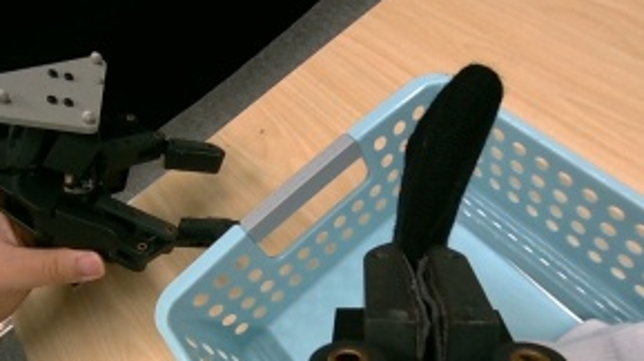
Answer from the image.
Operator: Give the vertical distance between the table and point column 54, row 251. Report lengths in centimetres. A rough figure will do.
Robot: About 9 centimeters
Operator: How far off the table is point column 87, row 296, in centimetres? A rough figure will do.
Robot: About 0 centimeters
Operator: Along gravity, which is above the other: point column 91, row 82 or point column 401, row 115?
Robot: Point column 91, row 82
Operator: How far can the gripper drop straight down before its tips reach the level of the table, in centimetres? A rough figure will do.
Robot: About 19 centimeters
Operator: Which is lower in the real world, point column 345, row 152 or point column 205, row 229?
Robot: Point column 205, row 229
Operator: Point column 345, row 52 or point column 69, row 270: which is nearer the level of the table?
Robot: Point column 345, row 52
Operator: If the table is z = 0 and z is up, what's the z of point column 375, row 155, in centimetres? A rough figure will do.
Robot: About 7 centimeters
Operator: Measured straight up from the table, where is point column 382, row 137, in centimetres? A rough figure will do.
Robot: About 7 centimeters
